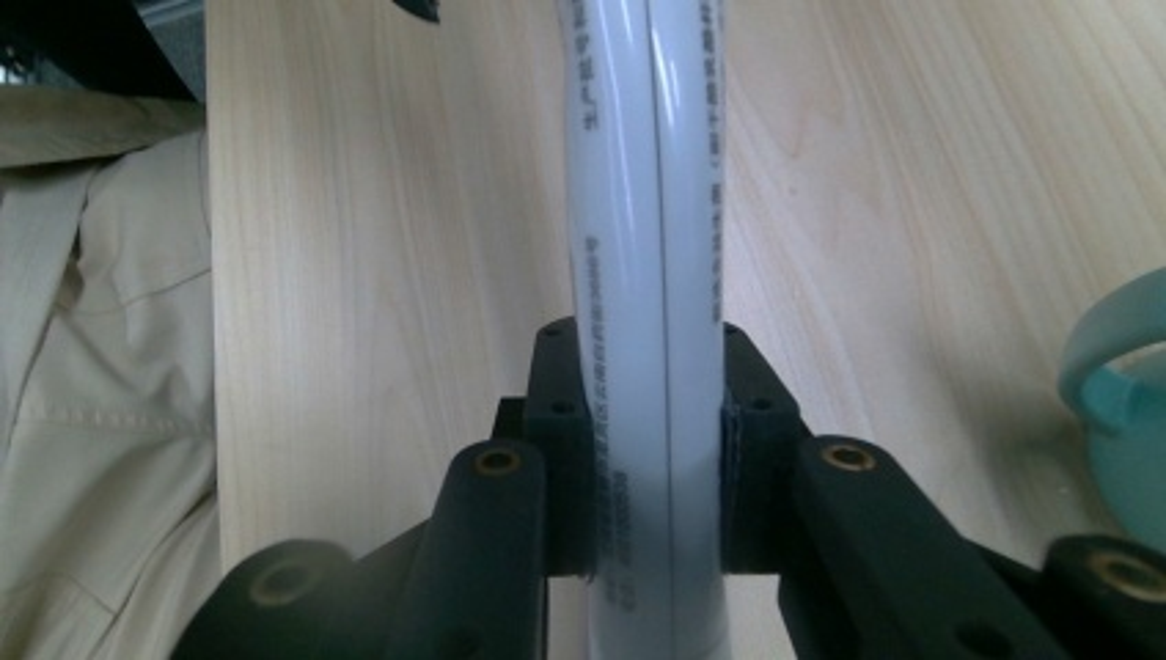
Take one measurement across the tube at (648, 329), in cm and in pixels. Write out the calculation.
Physical size ≈ 1.7 cm
Edges: (581, 331), (718, 327)
Size in the image = √((718 − 581)² + (331 − 327)²) = 137 px
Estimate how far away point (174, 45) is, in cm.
137.9
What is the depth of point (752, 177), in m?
0.227
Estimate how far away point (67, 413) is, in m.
0.285
